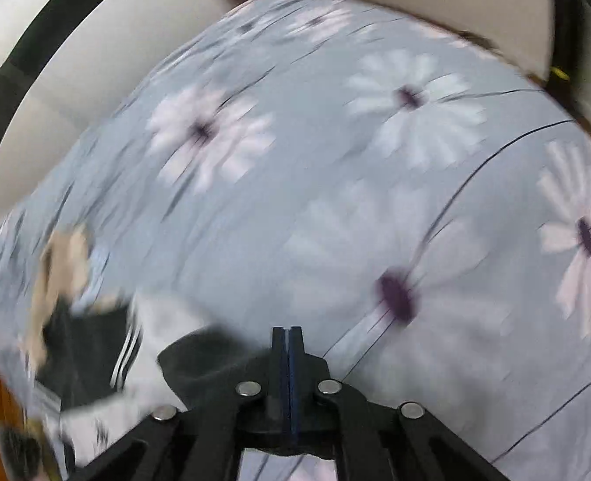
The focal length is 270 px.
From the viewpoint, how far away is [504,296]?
0.562 feet

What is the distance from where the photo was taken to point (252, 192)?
1.034 feet

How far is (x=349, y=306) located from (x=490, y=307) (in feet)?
0.420

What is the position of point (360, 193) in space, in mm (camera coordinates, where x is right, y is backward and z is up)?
(65, -263, 48)

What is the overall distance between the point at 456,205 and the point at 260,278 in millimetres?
210

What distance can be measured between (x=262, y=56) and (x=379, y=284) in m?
0.454

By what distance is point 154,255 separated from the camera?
1.156ft

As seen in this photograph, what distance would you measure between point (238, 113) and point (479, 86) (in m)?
0.347

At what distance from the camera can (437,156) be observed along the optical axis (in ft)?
0.784

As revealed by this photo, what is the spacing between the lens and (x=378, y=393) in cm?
18.9

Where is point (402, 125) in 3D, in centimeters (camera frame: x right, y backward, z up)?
(12.1, -26.7, 13.1)

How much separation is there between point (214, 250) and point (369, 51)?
14.37 inches

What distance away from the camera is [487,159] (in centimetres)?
21.3

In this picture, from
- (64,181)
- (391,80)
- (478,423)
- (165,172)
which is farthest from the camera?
(64,181)

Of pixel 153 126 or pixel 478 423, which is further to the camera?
pixel 153 126

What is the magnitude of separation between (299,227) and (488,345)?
0.702ft

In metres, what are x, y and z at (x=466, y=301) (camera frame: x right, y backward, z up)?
(0.143, -0.186, -0.047)

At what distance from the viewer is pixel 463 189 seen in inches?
8.53

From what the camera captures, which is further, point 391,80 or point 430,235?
point 391,80

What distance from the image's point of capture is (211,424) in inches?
2.24

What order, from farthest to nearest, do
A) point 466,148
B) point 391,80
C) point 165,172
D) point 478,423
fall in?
point 165,172 > point 391,80 > point 466,148 > point 478,423

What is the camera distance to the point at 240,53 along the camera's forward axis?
17.92 inches

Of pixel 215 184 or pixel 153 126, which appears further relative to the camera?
pixel 153 126
